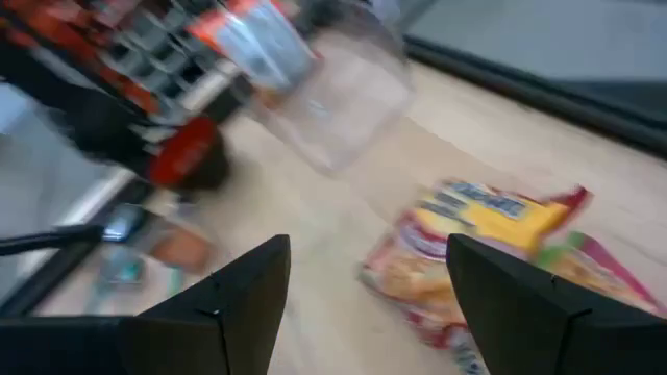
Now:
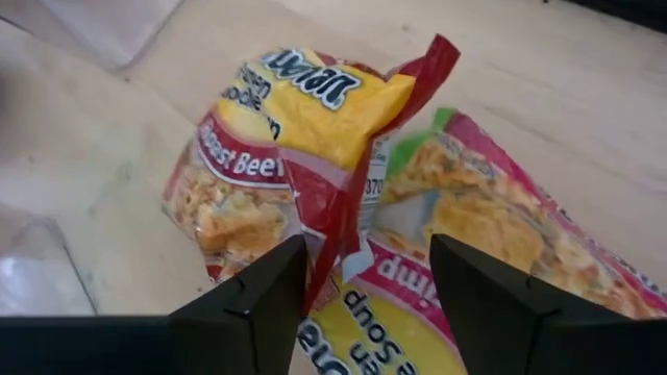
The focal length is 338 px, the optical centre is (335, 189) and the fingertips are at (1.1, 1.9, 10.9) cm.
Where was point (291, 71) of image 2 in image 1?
[479, 197]
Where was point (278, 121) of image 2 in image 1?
[476, 223]
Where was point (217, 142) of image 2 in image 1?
[418, 235]
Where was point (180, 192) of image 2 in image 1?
[388, 263]
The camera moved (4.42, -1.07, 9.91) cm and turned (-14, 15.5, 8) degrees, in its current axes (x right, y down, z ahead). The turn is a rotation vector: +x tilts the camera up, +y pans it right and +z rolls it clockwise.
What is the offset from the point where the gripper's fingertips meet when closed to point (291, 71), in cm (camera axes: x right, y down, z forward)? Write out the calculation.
Match in image 1: (479, 197)
Lens distortion: small
With the camera's turn undone = (479, 197) rotated by (14, -15.5, -8) degrees = (377, 102)
Parallax in x = 377 − 291 = 86 px
Pixels from centre = 377 − 335 = 42 px
Depth = (focal length × move right − pixels from centre × move ahead) ÷ parallax = (338 × 4.42 − 42 × 9.91) ÷ 86 = (1493.96 − 416.22) ÷ 86 = 1077.74 ÷ 86 = 12.5 cm
Right of the camera = (x − centre x) × depth ÷ focal length = (291 − 335) × 12.5 ÷ 338 = -1.6 cm
Down from the camera = (y − centre y) × depth ÷ focal length = (71 − 189) × 12.5 ÷ 338 = -4.4 cm
Offset = (right, down, depth) − fingertips = (-1.6, -4.4, 12.5) − (1.1, 1.9, 10.9) = (-2.7, -6.3, 1.6) cm
Is that point where the fingertips would close? no
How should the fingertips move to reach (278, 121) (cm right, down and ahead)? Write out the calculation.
Match in image 1: (476, 223)
Lens distortion: small
With the camera's turn undone = (476, 223) rotated by (14, -15.5, -8) degrees = (376, 128)
Parallax in x = 376 − 278 = 98 px
Pixels from centre = 376 − 335 = 41 px
Depth = (focal length × move right − pixels from centre × move ahead) ÷ parallax = (338 × 4.42 − 41 × 9.91) ÷ 98 = (1493.96 − 406.31) ÷ 98 = 1087.65 ÷ 98 = 11.1 cm
Right of the camera = (x − centre x) × depth ÷ focal length = (278 − 335) × 11.1 ÷ 338 = -1.9 cm
Down from the camera = (y − centre y) × depth ÷ focal length = (121 − 189) × 11.1 ÷ 338 = -2.2 cm
Offset = (right, down, depth) − fingertips = (-1.9, -2.2, 11.1) − (1.1, 1.9, 10.9) = (-3.0, -4.1, 0.2) cm
Is that point where the fingertips would close? no
